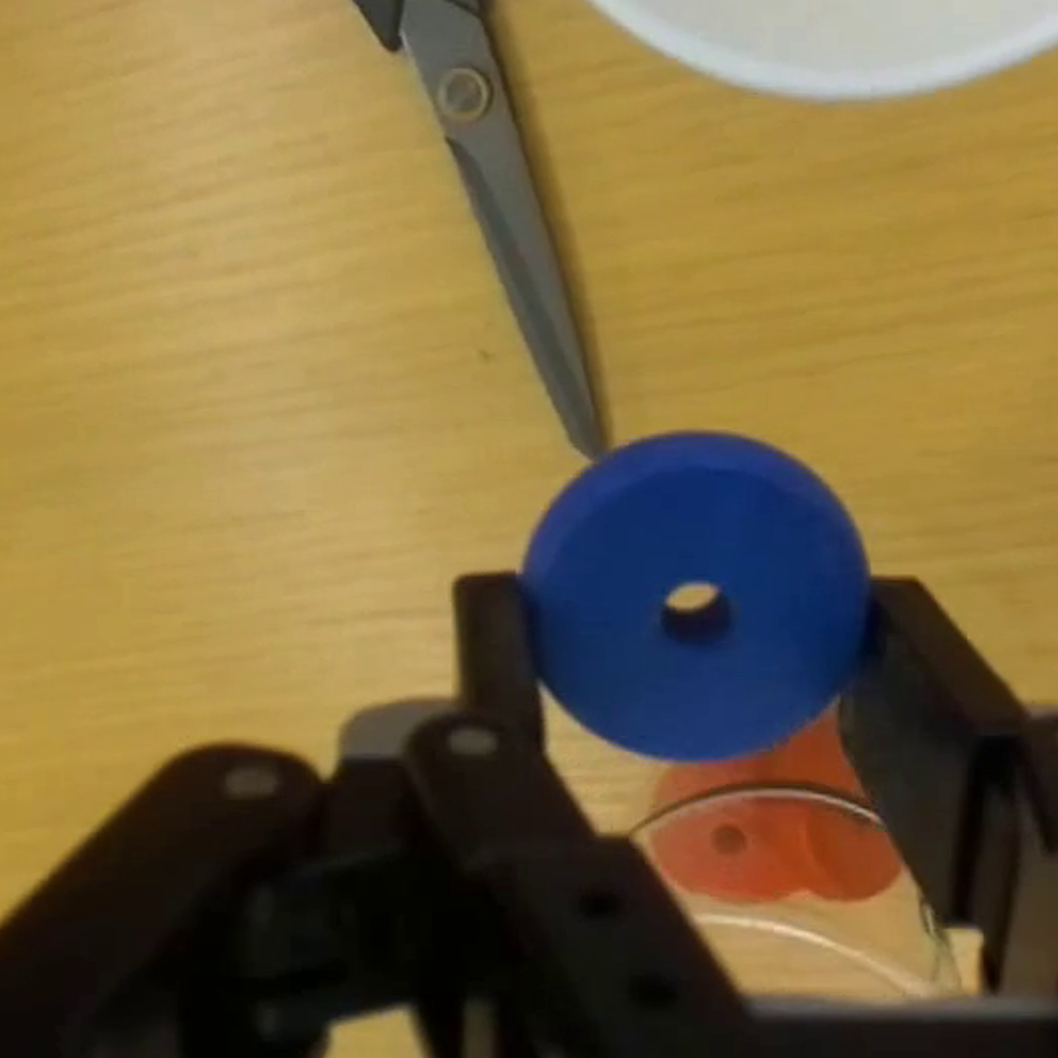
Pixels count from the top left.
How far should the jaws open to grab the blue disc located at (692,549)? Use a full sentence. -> The span of the blue disc located at (692,549) from edge to edge is 1.4 in.
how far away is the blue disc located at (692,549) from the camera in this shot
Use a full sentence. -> From the viewpoint of this photo, the blue disc located at (692,549) is 6.0 in away.
